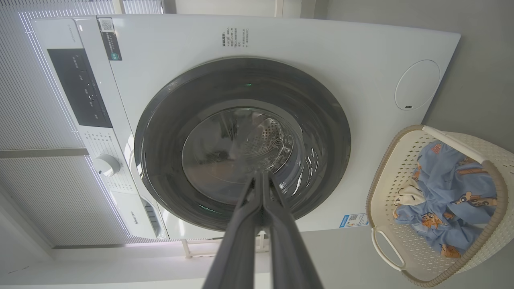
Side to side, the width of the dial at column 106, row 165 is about five centimetres.
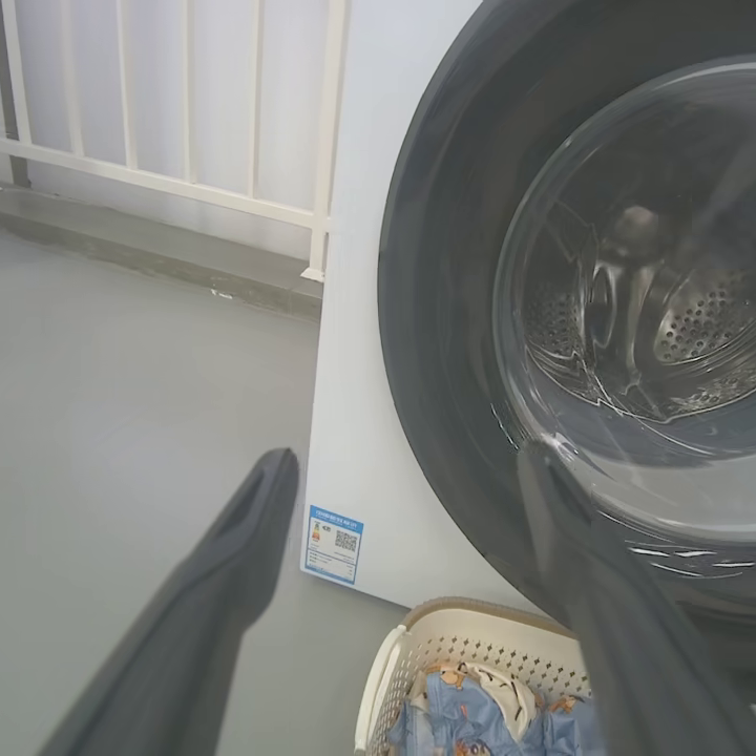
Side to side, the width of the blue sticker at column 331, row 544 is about seven centimetres.
